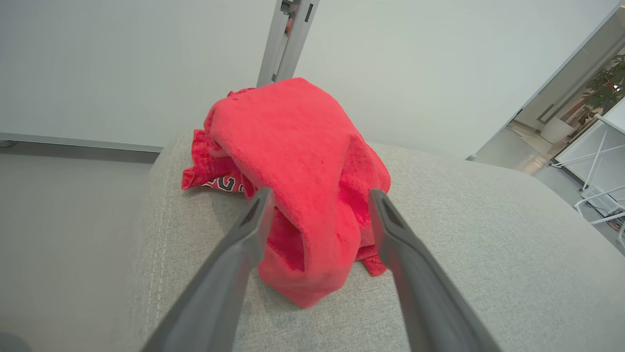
> what depth is the spot at pixel (63, 45) at
(A) 0.418 meters
(B) 0.162 meters
(C) 0.260 meters
(D) 0.672 meters
(A) 0.418 meters
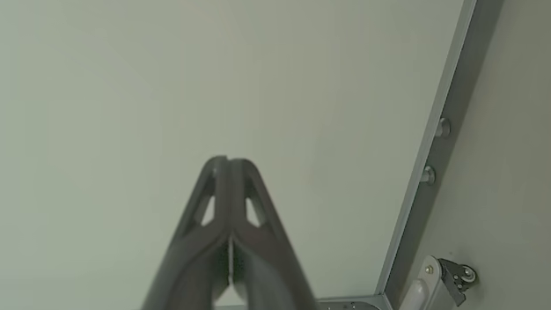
> what depth is the spot at pixel (59, 244) at
(A) 0.753 meters
(B) 0.355 meters
(A) 0.753 meters
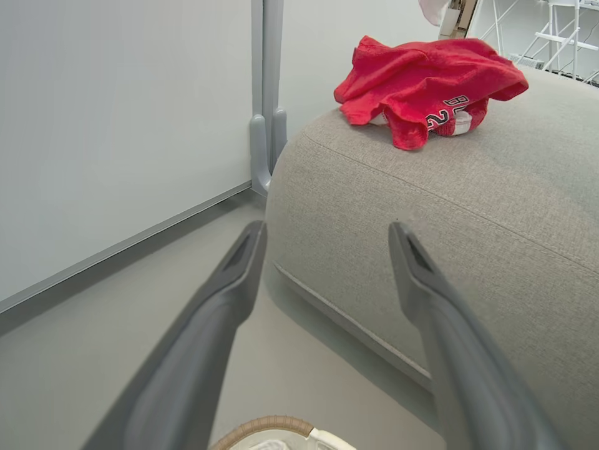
> what depth is the spot at pixel (299, 257) at
(A) 0.442 meters
(B) 0.249 meters
(A) 0.442 meters
